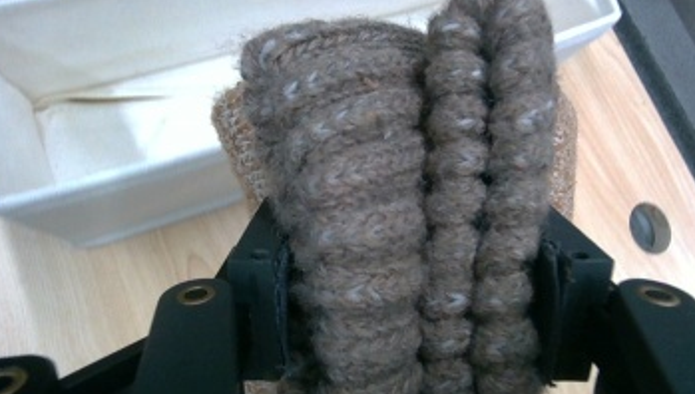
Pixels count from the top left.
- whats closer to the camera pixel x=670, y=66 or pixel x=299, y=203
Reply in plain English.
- Pixel x=299, y=203 is the nearer one.
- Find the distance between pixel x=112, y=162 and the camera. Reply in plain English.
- Roughly 29 centimetres from the viewpoint.
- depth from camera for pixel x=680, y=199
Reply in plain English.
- I'd estimate 42 centimetres.
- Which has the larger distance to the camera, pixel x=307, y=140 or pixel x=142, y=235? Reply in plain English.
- That would be pixel x=142, y=235.
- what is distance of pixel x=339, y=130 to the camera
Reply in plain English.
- The camera is 7 centimetres from pixel x=339, y=130.
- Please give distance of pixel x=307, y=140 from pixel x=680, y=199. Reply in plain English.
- Close to 48 centimetres.
